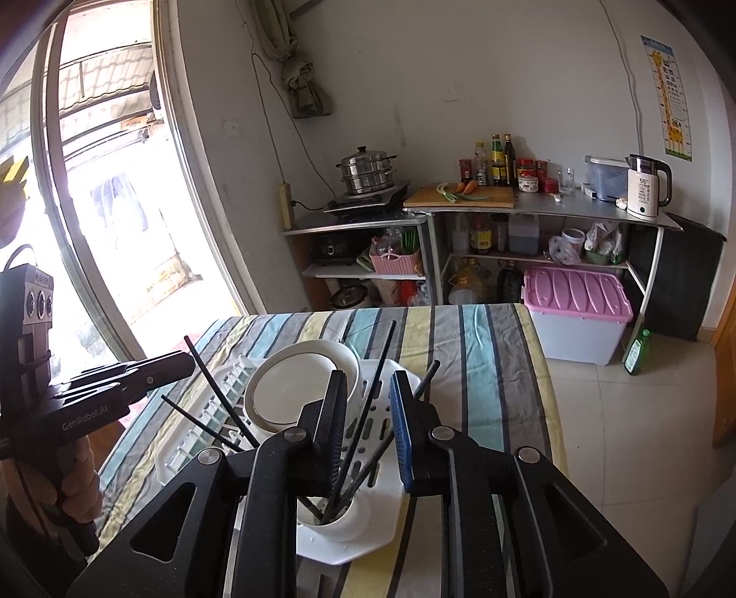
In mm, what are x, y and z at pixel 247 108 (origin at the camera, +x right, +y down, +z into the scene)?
(-566, -955, 1017)

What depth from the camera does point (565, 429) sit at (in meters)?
0.83

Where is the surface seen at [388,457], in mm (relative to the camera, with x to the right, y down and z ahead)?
(26, 169, 289)

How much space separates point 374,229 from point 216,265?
812mm

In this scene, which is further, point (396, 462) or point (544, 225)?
point (544, 225)

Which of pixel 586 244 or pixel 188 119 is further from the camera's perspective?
pixel 586 244

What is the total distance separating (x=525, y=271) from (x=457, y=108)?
0.90m

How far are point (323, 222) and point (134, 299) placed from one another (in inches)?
116.80

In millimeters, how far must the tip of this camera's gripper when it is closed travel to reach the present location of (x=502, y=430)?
254

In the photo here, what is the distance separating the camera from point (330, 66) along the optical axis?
1.14m

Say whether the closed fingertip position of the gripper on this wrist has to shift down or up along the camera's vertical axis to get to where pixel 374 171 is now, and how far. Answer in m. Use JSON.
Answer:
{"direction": "up", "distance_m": 0.652}

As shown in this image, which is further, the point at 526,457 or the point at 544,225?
the point at 544,225

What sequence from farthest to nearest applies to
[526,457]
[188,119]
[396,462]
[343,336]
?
[188,119]
[343,336]
[396,462]
[526,457]

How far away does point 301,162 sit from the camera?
1390 mm

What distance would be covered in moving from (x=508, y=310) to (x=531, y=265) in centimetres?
100.8

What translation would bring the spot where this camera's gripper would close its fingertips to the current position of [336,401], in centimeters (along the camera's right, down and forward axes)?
(-1.2, -0.2, -3.0)

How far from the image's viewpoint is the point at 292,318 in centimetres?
60.7

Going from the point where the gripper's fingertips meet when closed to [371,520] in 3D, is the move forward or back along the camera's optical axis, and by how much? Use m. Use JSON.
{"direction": "forward", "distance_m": 0.095}

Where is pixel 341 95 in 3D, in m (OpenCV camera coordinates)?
(-0.135, -1.188, 1.248)

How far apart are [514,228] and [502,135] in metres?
0.46

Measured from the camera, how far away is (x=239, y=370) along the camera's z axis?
0.46 m

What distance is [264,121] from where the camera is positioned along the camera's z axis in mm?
1122

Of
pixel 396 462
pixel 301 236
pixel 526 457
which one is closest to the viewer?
pixel 526 457

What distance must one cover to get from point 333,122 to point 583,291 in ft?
5.13

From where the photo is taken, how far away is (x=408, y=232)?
119.9 centimetres

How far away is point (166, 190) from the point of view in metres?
2.27

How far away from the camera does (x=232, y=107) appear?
37.30 inches
